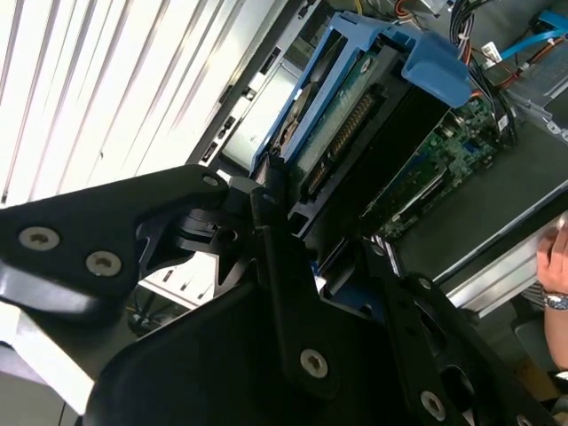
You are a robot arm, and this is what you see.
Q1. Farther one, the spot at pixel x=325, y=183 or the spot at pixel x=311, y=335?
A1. The spot at pixel x=325, y=183.

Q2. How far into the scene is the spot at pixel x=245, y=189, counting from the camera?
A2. Approximately 0.124m.

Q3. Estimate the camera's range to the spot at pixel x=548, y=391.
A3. Approximately 2.059m.

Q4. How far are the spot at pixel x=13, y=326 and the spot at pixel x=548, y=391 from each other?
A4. Approximately 2.774m.

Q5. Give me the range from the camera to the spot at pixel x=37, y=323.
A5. Approximately 0.062m.

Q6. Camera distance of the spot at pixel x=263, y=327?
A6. Approximately 0.074m.

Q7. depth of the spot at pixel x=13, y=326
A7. Approximately 0.065m.

